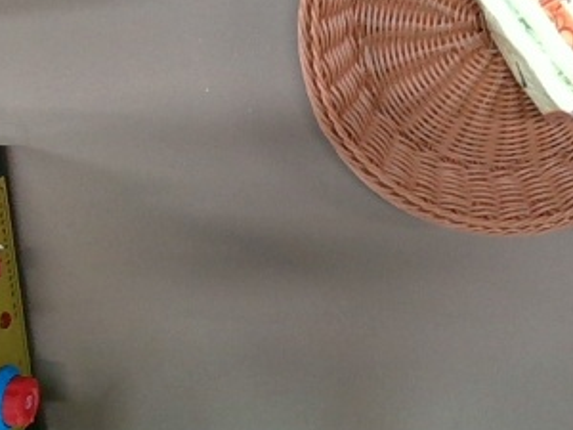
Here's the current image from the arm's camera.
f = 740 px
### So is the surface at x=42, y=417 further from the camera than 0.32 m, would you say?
Yes.

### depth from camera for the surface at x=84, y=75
0.599 m.

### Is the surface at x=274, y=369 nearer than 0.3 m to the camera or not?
No.

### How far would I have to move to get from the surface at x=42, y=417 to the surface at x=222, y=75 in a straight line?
0.379 m.

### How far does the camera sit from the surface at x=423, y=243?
0.609 m.

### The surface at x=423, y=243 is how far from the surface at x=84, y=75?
0.304 m.

